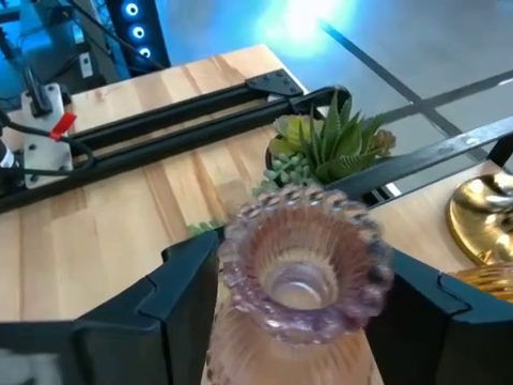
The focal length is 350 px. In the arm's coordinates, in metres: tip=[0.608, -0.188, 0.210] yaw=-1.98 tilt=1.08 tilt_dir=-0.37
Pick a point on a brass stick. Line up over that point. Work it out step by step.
Brass stick: at (498, 218)
Spot straight below the gripper: (289, 249)
Offset right in the picture ≈ 0.105 m
Offset up in the picture ≈ 0.042 m
Picture right, in the arm's axes = (cos(yaw), sin(yaw)) = (cos(-1.98), sin(-1.98)) = (-0.398, -0.917)
Picture up, in the arm's axes = (-sin(yaw), cos(yaw)) = (0.917, -0.398)
Move = offset right × picture right + offset up × picture up = 0.105 × (-0.398, -0.917) + 0.042 × (0.917, -0.398) = (-0.003, -0.113) m
New position = tip + move = (0.608, -0.188) + (-0.003, -0.113) = (0.605, -0.301) m
Distance to move = √((-0.003)² + (-0.113)²) = 0.113 m
Lined up before moving (within 0.02 m)? 0.113 ≥ 0.02, so no
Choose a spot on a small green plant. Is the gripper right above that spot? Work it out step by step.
Small green plant: at (327, 140)
Spot straight below the gripper: (289, 249)
Offset right in the picture ≈ 0.041 m
Offset up in the picture ≈ 0.166 m
Picture right, in the arm's axes = (cos(yaw), sin(yaw)) = (cos(-1.98), sin(-1.98)) = (-0.398, -0.917)
Picture up, in the arm's axes = (-sin(yaw), cos(yaw)) = (0.917, -0.398)
Move = offset right × picture right + offset up × picture up = 0.041 × (-0.398, -0.917) + 0.166 × (0.917, -0.398) = (0.136, -0.104) m
New position = tip + move = (0.608, -0.188) + (0.136, -0.104) = (0.744, -0.292) m
Distance to move = √(0.136² + (-0.104)²) = 0.171 m
Lined up (within 0.02 m)? 0.171 ≥ 0.02, so no
